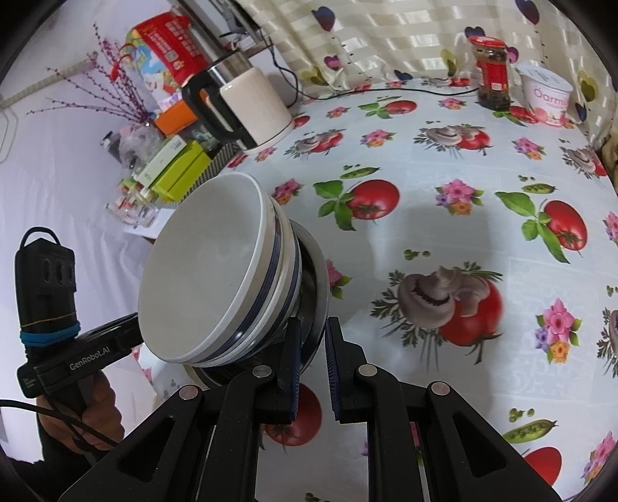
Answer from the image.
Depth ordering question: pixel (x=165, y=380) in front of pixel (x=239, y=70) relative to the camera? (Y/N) Y.
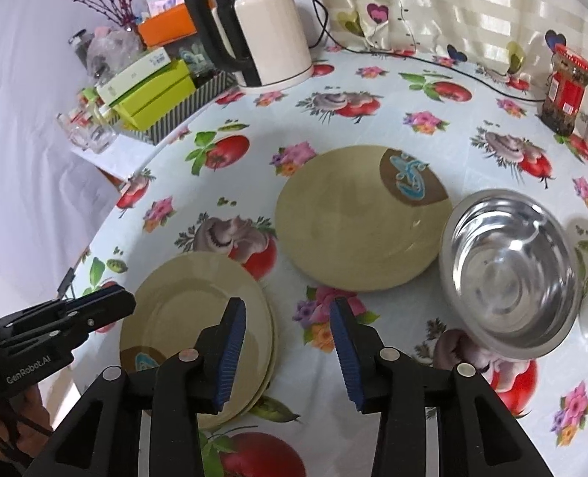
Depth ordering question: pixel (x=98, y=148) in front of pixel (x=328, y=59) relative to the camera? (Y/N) N.
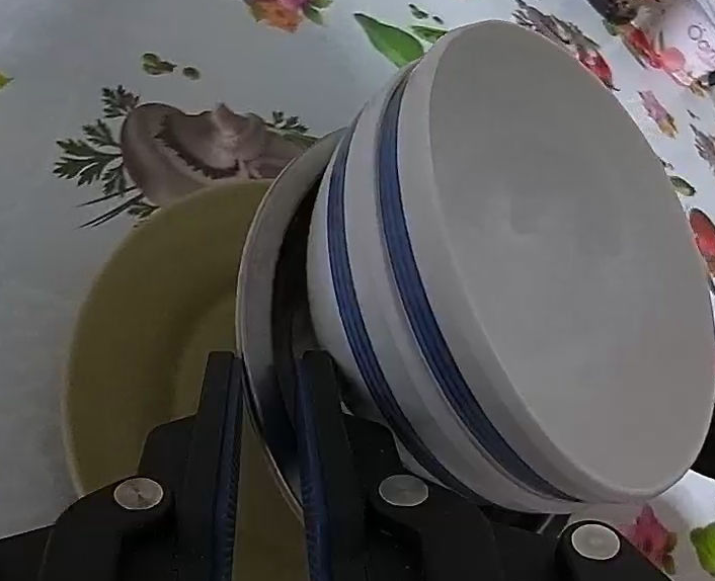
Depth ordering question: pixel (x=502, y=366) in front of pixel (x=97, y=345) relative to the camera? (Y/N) Y.
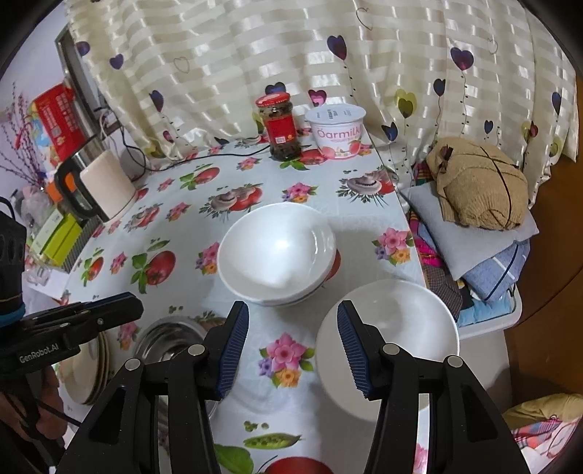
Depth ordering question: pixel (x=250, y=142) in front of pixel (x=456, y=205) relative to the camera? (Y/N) N.
